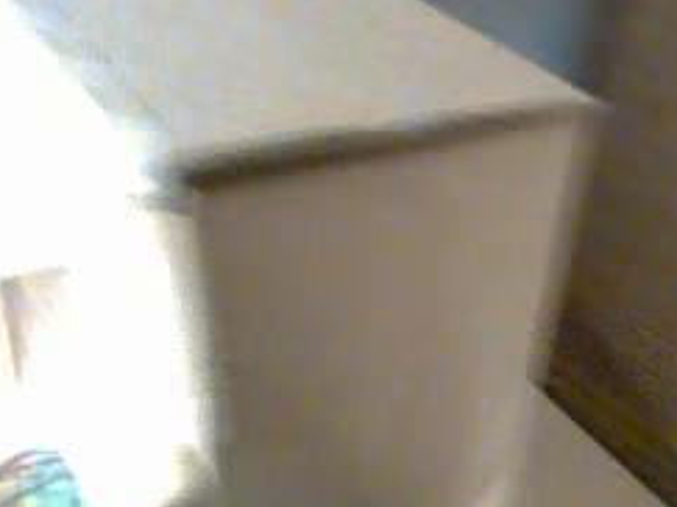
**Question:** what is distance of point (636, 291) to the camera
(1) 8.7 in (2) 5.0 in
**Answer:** (1) 8.7 in

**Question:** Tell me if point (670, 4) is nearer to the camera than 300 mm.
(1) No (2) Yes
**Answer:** (2) Yes

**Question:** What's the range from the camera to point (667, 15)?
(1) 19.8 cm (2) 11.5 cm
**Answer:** (1) 19.8 cm

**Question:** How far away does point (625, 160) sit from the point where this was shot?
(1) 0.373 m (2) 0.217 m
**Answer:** (2) 0.217 m

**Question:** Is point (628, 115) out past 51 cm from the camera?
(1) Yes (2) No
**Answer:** (2) No

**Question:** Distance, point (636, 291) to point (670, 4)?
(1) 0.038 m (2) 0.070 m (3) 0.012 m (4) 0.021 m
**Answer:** (2) 0.070 m

